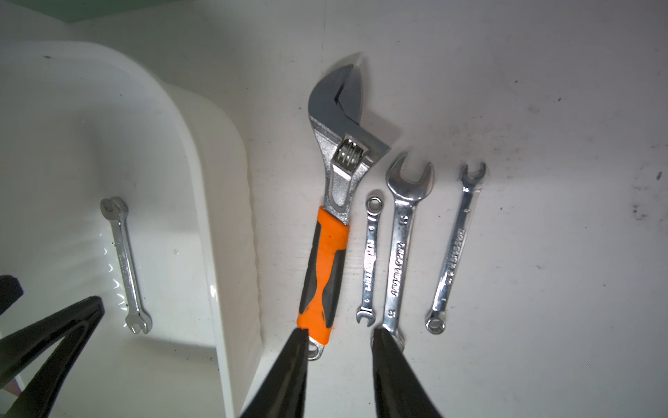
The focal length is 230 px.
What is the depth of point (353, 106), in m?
0.138
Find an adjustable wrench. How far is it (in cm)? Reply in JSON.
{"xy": [351, 148], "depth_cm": 14.2}
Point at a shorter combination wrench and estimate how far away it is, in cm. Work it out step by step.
Location: (112, 206)
Endpoints: (111, 197), (141, 331)
Size in pixels = sqrt((141 - 111)^2 + (331 - 197)^2) = 137 px
Real size ≈ 11.8 cm
Depth = focal length * real size / size in pixels = 230 * 11.8 / 137 = 19.8 cm
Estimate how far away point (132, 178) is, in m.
0.178
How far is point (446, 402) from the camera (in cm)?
19.6
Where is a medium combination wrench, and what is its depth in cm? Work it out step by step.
Location: (471, 183)
Endpoints: (430, 332), (473, 176)
Size in pixels = sqrt((473 - 430)^2 + (332 - 176)^2) = 162 px
Real size ≈ 11.2 cm
Depth = focal length * real size / size in pixels = 230 * 11.2 / 162 = 15.9 cm
